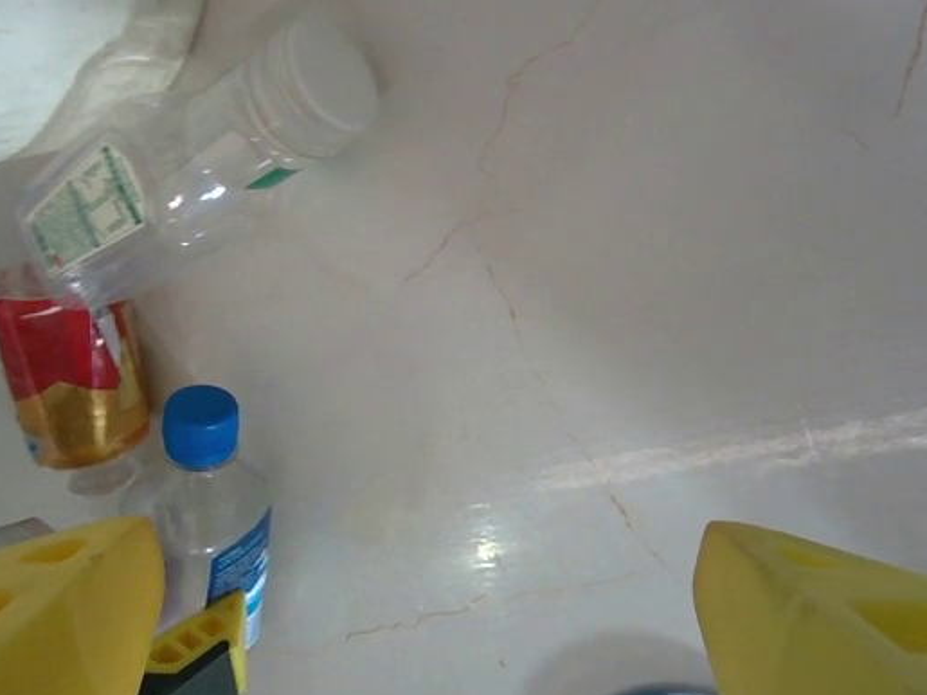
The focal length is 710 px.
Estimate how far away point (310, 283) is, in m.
0.289
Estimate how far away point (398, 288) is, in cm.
26.5
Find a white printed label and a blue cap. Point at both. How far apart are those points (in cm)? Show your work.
White printed label: pixel (92, 209), depth ≈ 25.4 cm
Blue cap: pixel (200, 413), depth ≈ 28.8 cm
Difference in the image plane ≈ 8.4 cm
Depth difference = 28.8 - 25.4 = 3.4 cm
Straight-line distance = √(difference in the image plane² + depth difference²) = √(8.4² + 3.4²) = 9.1 cm
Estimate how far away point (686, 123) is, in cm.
19.6
